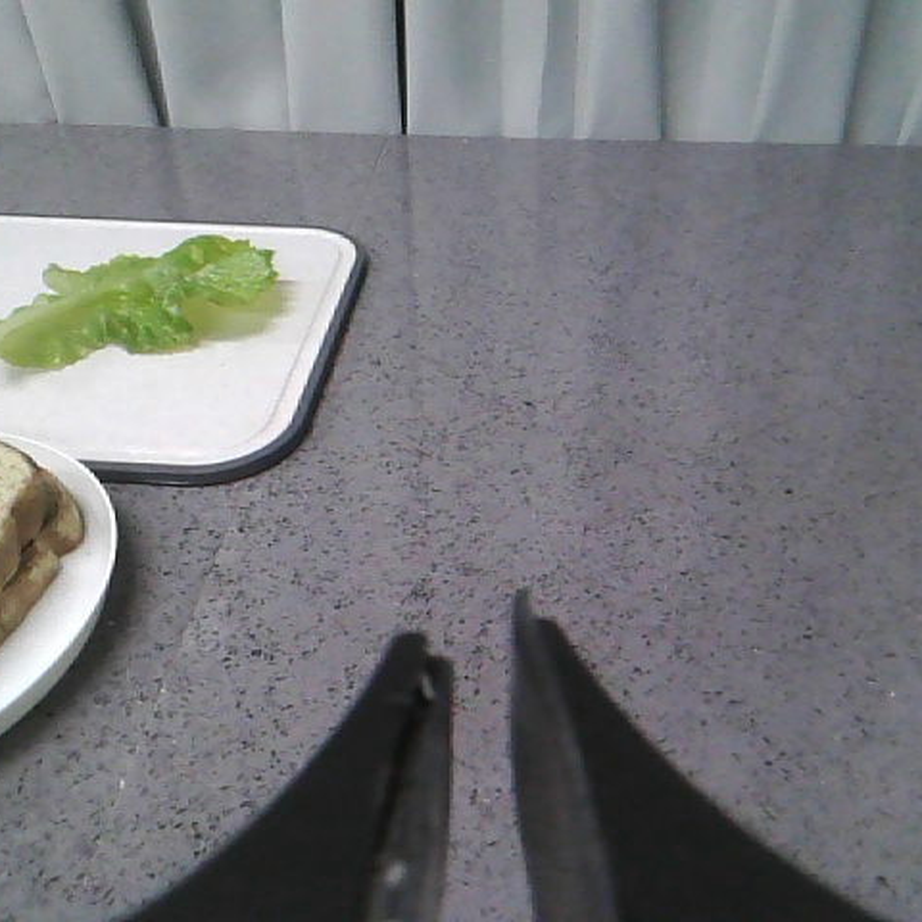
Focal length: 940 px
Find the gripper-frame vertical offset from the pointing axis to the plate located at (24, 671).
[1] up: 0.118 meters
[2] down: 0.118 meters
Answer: 2
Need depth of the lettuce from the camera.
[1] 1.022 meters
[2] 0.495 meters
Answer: 2
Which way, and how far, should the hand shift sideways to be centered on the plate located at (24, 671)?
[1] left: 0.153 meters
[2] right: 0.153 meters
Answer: 1
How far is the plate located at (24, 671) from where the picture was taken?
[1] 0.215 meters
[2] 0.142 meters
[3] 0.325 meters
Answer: 3
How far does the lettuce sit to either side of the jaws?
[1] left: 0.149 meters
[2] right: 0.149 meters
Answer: 1
